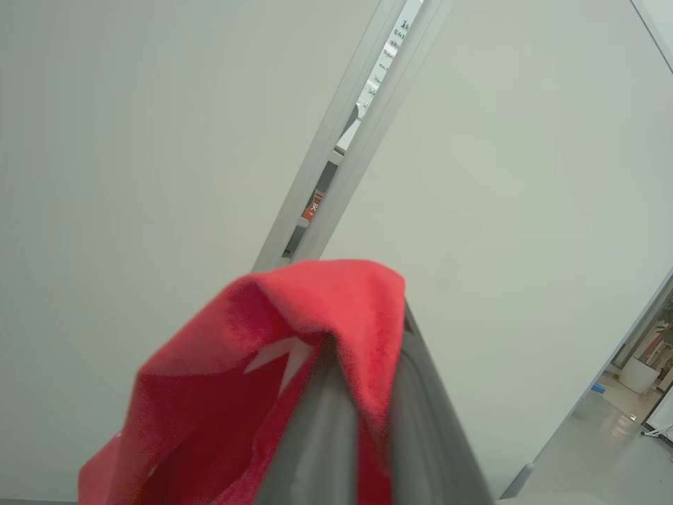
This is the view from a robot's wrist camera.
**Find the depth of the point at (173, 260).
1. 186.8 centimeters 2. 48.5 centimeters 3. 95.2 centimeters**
2

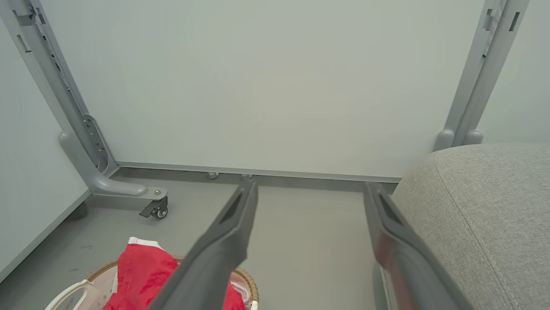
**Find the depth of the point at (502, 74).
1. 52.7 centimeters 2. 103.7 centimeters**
1

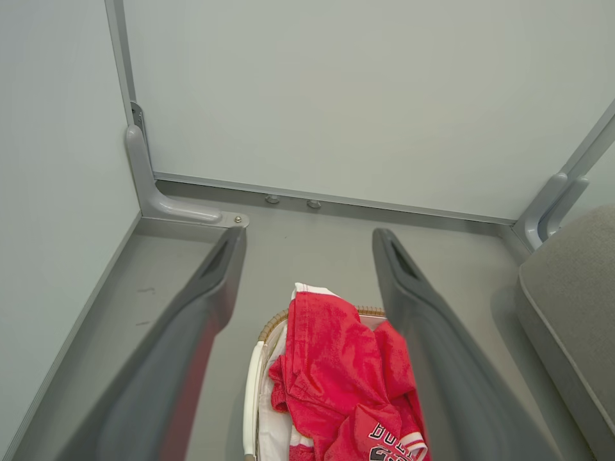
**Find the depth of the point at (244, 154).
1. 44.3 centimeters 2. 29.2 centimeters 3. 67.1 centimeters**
3

